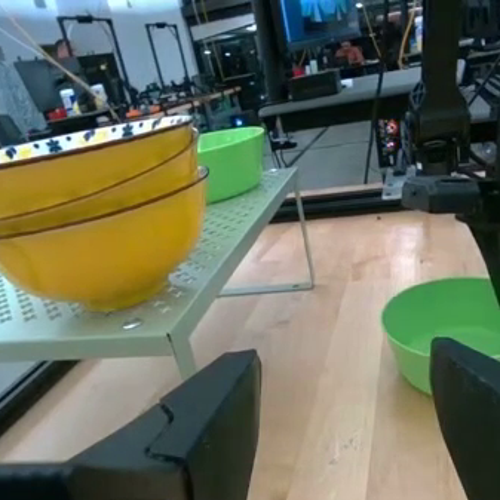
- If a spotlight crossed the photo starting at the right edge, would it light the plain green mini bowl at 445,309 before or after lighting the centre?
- before
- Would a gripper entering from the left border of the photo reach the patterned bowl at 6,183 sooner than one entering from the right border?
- yes
